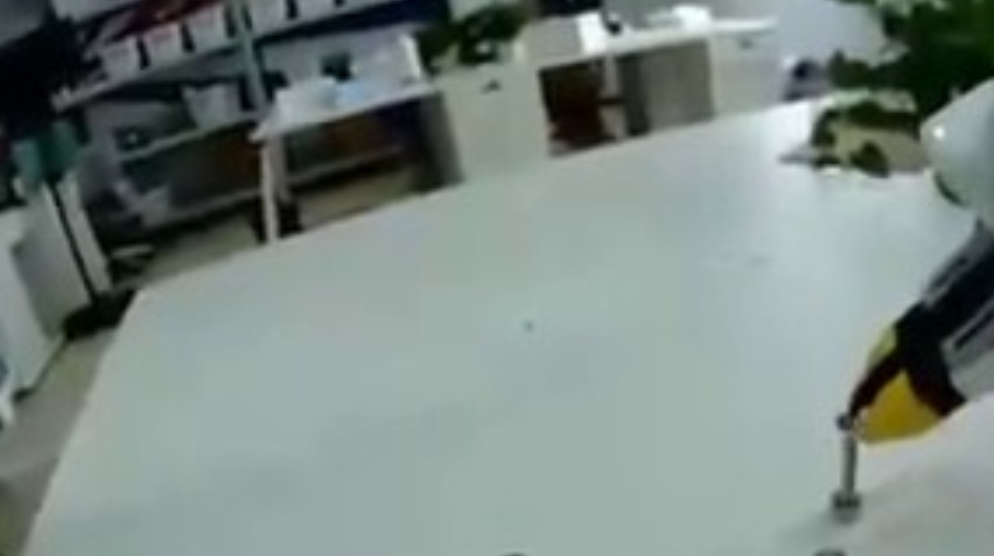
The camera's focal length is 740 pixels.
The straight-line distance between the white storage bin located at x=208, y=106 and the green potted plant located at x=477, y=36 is 263.2 cm.
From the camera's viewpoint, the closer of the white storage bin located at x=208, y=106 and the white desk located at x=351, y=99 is the white desk.
